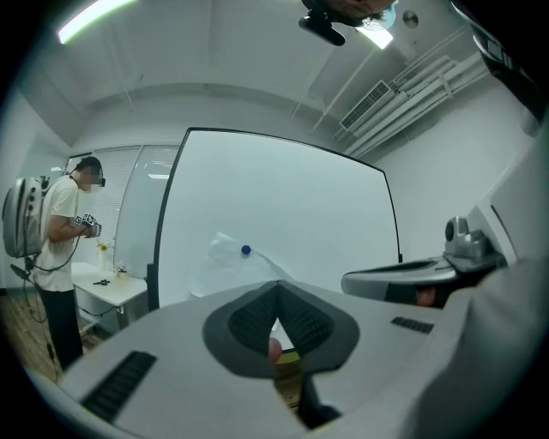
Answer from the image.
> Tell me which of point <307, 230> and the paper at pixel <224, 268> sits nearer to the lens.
The paper at pixel <224, 268> is closest.
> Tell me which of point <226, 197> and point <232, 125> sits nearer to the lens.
Point <226, 197> is closest.
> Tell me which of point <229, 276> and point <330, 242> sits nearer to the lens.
Point <229, 276> is closest.
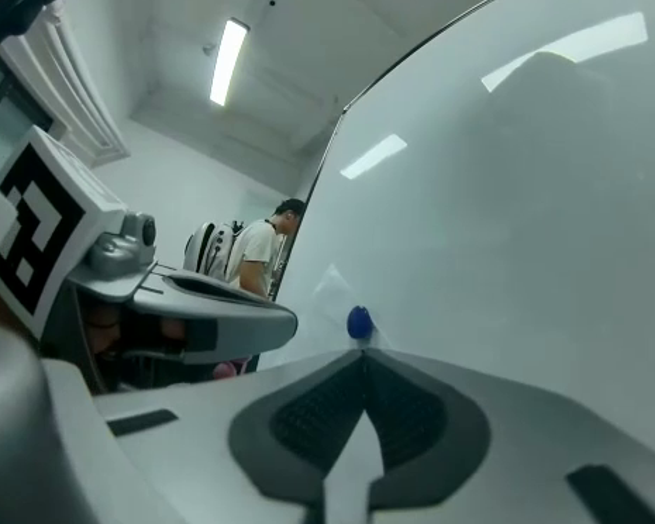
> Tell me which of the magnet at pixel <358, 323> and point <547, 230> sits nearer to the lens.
Point <547, 230> is closest.
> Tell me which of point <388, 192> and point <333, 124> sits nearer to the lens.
Point <388, 192> is closest.
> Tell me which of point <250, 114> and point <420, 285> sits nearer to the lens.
Point <420, 285> is closest.
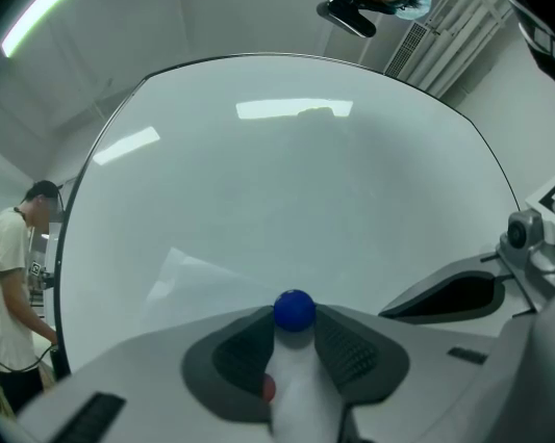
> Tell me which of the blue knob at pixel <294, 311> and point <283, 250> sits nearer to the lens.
The blue knob at pixel <294, 311> is closest.
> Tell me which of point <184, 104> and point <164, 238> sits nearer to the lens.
Point <164, 238> is closest.
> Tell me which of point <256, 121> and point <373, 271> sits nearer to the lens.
Point <373, 271> is closest.
